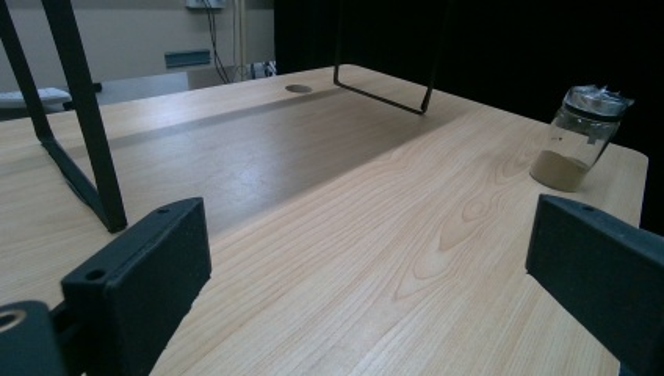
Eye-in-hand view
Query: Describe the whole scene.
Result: A light wood-grain tabletop fills most of the view, with thin black metal frames standing on it and a shadow cast across its surface. A glass jar partly filled with a tan substance sits near the right edge, and two gripper fingers reach in from the sides. Behind the table are a pale wall with cables on the left and a very dark background on the right.
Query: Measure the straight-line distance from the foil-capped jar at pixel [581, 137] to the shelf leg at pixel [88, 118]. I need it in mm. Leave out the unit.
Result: 456
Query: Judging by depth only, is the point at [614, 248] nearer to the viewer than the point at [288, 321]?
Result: Yes
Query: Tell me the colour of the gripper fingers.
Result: The gripper fingers are black.
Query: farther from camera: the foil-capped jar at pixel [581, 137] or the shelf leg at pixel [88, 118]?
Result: foil-capped jar
